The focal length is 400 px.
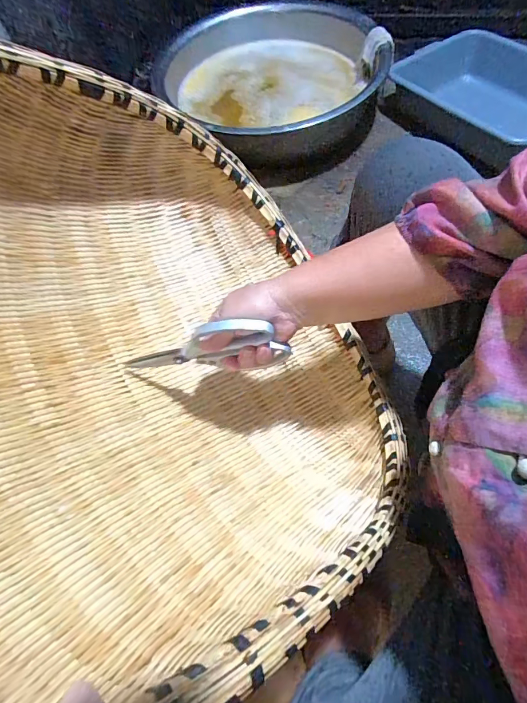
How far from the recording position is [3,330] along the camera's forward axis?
1.467 feet

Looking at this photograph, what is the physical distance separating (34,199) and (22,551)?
0.372 m

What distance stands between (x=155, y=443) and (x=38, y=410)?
4.77 inches

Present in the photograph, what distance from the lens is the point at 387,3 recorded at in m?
1.110

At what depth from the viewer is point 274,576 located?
1.304 feet

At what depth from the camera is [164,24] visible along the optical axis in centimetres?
114.9

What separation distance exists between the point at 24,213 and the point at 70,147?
96 millimetres

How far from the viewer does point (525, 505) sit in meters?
0.198

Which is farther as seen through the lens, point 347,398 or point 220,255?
point 220,255

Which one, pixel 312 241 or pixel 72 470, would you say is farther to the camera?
pixel 312 241

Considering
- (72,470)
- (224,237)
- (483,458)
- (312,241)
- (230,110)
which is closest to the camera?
(483,458)

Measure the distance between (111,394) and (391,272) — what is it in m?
0.346

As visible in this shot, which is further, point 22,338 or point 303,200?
point 303,200

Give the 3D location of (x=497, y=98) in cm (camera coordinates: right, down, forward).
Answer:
(74.5, -80.7, 109.8)

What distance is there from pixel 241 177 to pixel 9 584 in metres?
0.493

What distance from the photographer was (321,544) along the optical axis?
1.379 ft

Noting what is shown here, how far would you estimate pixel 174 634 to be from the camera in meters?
0.323

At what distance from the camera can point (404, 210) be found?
1.132 ft

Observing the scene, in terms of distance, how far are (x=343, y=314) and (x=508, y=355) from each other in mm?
176

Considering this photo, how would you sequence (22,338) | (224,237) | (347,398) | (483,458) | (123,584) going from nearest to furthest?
(483,458)
(123,584)
(22,338)
(347,398)
(224,237)

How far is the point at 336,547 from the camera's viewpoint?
40.3cm

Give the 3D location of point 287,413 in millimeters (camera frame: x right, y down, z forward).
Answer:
(40, 80, 563)

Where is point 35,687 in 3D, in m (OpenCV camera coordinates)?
(-0.126, 0.189, 0.267)
